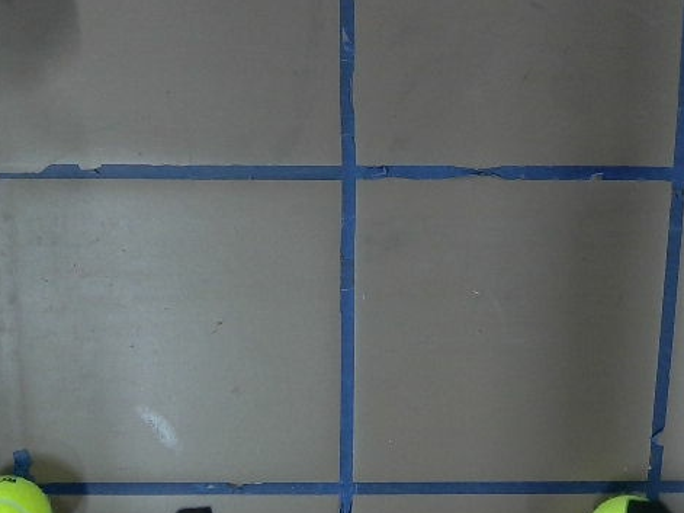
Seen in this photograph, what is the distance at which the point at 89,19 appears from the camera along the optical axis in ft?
1.539

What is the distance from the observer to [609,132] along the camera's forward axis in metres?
0.472

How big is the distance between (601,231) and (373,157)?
174 mm

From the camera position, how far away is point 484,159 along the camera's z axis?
476mm

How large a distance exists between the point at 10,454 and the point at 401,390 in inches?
11.75

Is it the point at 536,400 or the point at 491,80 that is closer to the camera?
the point at 491,80

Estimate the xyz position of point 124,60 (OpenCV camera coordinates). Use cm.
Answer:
(-15.0, -13.5, 47.2)

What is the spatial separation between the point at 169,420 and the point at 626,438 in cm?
34.7

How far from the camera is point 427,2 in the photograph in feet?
1.518

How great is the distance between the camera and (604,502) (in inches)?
19.97

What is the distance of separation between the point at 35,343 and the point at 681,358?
48.0 cm

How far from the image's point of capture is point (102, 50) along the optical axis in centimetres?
47.1

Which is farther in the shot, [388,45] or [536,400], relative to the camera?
[536,400]

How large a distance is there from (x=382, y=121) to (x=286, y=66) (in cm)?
7.6

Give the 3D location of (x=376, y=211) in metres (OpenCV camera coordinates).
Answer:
(0.025, -0.032, 0.483)

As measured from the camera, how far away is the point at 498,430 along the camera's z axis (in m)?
0.503

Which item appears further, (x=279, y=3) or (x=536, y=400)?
(x=536, y=400)

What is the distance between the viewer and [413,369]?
1.632ft

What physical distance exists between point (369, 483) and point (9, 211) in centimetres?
33.0

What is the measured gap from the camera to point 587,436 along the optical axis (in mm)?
502

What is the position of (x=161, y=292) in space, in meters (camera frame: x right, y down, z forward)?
(-0.131, 0.027, 0.494)
